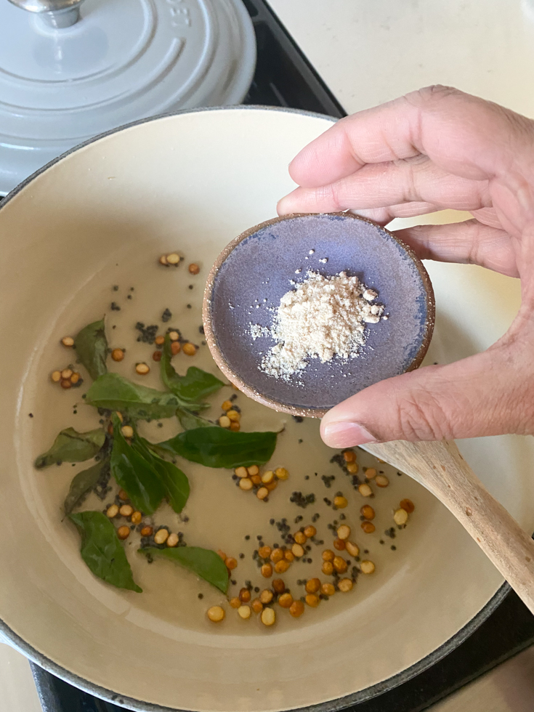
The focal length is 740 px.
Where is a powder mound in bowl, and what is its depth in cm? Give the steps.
Location: (318, 323)
Opposite edges: (260, 365), (372, 290)
Span in the image = sqrt((372 - 260)**2 + (365 - 290)**2) = 135 px
True span ~ 4.6 cm
Depth = focal length * true span / span in the image = 740 * 4.6 / 135 = 25.2 cm
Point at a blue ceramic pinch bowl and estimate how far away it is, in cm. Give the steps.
Location: (273, 276)
Opposite edges: (203, 315), (432, 296)
Span in the image = sqrt((432 - 203)**2 + (315 - 296)**2) = 230 px
True span ~ 8.2 cm
Depth = focal length * true span / span in the image = 740 * 8.2 / 230 = 26.4 cm
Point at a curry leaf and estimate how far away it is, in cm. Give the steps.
Location: (221, 447)
Opposite edges: (157, 445), (273, 449)
Span in the image = sqrt((273 - 157)**2 + (449 - 445)**2) = 116 px
True span ~ 4.5 cm
Depth = focal length * true span / span in the image = 740 * 4.5 / 116 = 28.7 cm
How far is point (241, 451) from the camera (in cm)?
28.3
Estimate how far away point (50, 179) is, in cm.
28.0
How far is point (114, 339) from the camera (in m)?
0.310
